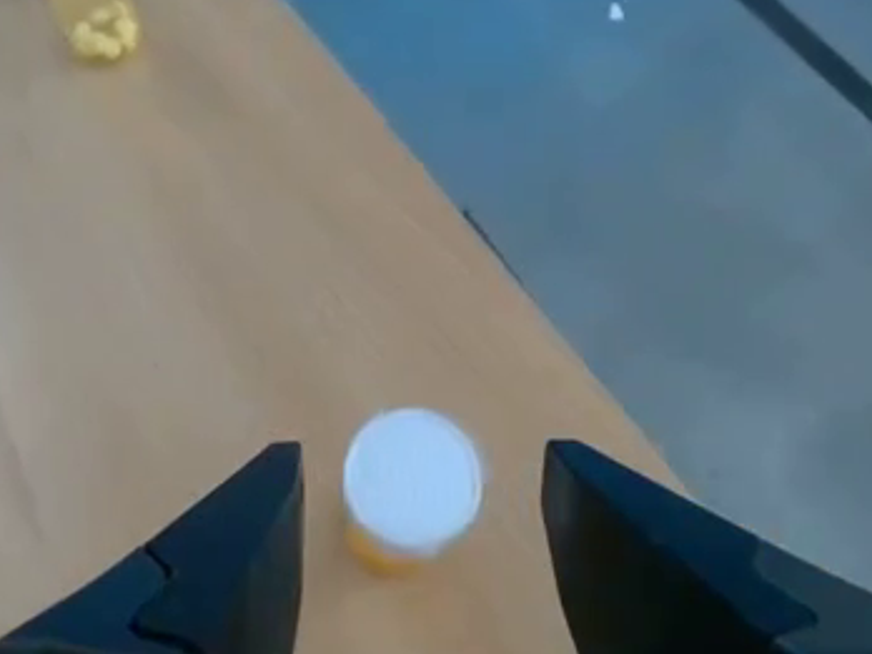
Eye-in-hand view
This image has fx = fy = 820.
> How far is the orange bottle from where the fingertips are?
Around 4.1cm, I'd say.
